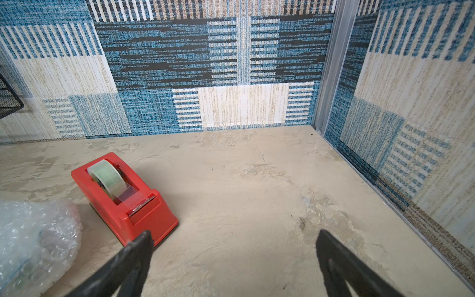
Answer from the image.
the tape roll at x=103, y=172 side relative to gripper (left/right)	left
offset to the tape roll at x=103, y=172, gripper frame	left by 17.2 cm, then down by 3.6 cm, then forward by 11.5 cm
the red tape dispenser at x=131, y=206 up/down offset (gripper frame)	down by 5.1 cm
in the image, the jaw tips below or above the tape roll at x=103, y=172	below
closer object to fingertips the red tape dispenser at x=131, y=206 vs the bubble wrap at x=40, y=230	the red tape dispenser
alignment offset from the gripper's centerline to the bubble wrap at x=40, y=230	left by 18.5 cm, then down by 4.8 cm
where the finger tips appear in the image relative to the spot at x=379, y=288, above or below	above
